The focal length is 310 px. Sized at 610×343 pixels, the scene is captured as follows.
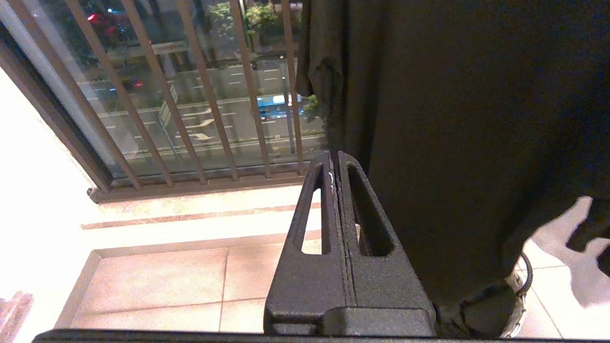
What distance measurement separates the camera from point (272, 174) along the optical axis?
3.872ft

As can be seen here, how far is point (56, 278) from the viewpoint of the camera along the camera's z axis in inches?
44.56

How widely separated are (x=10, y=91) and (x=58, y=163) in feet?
0.813

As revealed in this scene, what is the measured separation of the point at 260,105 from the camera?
986 millimetres

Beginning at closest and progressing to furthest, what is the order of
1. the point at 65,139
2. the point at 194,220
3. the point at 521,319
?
the point at 521,319 < the point at 65,139 < the point at 194,220

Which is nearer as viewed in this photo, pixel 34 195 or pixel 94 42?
pixel 94 42

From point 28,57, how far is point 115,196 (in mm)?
503

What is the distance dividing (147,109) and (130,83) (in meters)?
0.090

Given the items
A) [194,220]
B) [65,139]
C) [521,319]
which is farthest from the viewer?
[194,220]

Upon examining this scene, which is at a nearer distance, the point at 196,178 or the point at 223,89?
the point at 223,89

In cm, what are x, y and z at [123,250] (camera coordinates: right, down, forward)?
(-77.8, 31.7, 127.4)

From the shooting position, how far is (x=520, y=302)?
0.811 meters

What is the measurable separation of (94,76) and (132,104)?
11.6 centimetres

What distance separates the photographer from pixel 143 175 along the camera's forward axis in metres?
1.147

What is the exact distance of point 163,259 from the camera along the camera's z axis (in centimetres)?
128.6

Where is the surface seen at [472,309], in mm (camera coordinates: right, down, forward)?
(427, 355, 812)

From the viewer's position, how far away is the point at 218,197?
116.3 centimetres

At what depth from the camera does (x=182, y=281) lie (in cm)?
121.6

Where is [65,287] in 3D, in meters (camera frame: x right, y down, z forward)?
(-0.897, 0.416, 1.116)

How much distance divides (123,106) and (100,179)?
35.1 centimetres

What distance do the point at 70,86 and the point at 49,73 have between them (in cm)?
11.6

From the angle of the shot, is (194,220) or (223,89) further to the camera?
(194,220)

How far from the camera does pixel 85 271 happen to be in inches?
47.86
